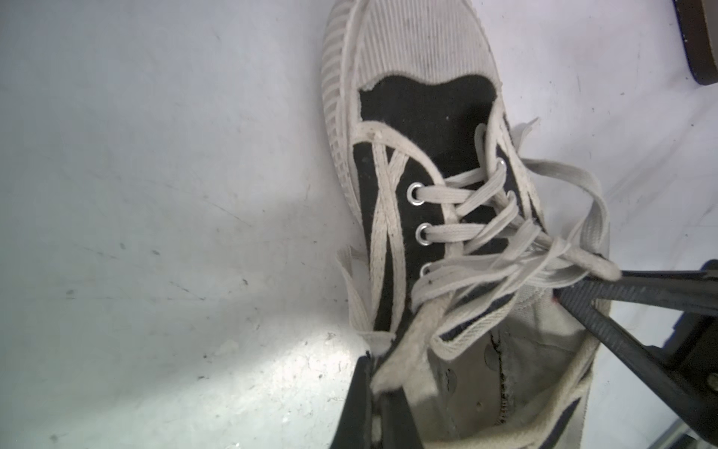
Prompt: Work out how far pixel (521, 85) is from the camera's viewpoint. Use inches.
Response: 7.2 in

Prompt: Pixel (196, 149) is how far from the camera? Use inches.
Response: 4.1 in

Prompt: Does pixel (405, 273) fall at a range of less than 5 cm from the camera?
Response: no

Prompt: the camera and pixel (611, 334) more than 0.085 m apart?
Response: yes

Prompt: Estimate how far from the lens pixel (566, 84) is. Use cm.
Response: 20.5 cm

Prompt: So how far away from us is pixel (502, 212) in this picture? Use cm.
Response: 10.5 cm

